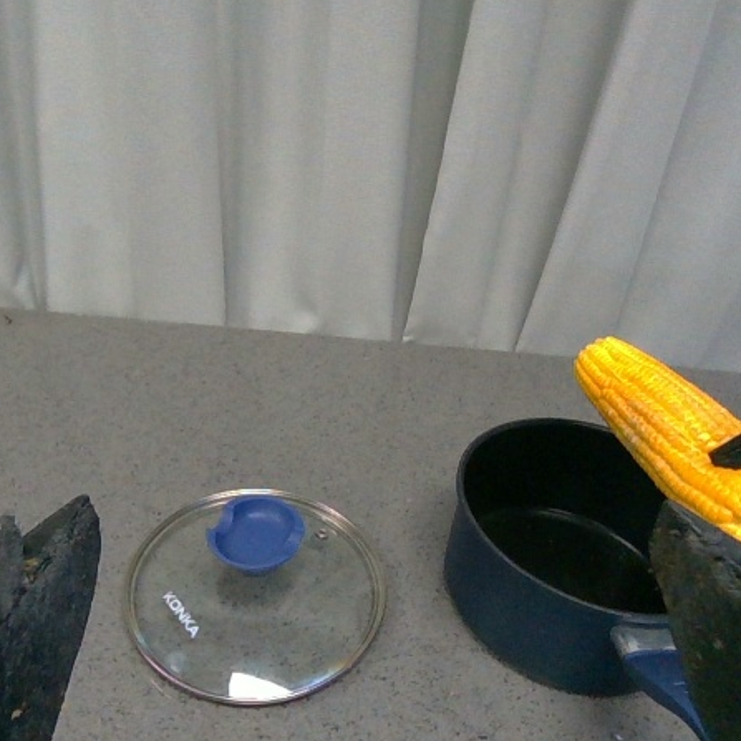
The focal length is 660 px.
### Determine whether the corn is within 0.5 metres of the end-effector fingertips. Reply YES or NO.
YES

